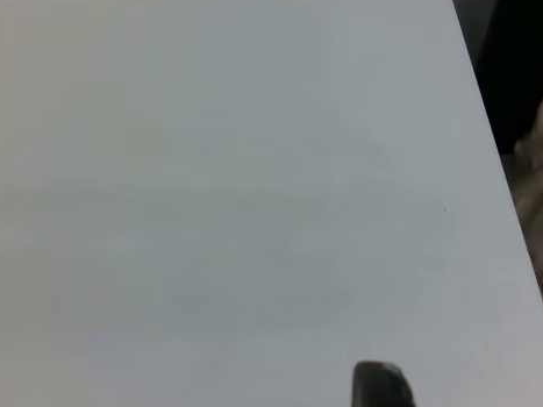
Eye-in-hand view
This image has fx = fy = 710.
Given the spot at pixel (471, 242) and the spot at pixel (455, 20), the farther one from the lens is the spot at pixel (455, 20).
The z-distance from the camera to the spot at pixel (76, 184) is 501 millimetres.
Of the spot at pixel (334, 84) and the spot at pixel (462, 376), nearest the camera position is the spot at pixel (462, 376).
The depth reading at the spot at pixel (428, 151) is 559 millimetres.
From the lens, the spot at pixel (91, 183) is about 503 millimetres away.
